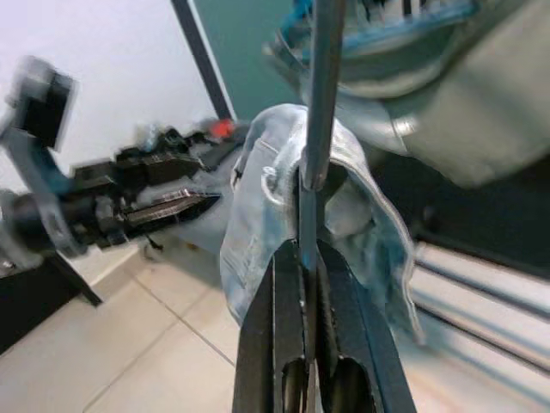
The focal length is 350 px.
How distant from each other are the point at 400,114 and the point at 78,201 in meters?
0.404

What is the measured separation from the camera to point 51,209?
9.29 inches

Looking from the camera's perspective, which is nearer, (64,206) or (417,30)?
(64,206)

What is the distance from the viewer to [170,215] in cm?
24.2

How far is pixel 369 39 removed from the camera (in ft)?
1.412

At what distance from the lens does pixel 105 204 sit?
0.242m

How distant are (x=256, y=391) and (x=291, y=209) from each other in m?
0.057

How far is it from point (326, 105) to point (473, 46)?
17.76 inches

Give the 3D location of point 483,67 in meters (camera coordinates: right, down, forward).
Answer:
(0.262, -0.166, 0.430)

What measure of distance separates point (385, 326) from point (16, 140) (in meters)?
0.252

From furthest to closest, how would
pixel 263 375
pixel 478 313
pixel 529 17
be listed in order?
1. pixel 478 313
2. pixel 529 17
3. pixel 263 375

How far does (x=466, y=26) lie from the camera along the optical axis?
0.416 m

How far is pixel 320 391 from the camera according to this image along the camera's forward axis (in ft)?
0.229

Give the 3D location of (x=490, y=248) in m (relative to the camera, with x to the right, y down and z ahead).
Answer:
(0.581, 0.131, 0.920)

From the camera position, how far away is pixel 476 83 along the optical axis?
0.438m

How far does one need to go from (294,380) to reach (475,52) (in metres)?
0.488

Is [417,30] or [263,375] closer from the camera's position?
[263,375]

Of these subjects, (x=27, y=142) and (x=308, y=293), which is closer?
(x=308, y=293)

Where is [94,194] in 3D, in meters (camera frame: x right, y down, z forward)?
(-0.129, -0.003, 0.244)

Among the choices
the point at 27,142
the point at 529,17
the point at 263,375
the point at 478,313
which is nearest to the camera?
the point at 263,375

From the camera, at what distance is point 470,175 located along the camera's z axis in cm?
50.5

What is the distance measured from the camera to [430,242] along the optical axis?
1.004m

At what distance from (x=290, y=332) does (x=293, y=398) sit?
1.2 centimetres
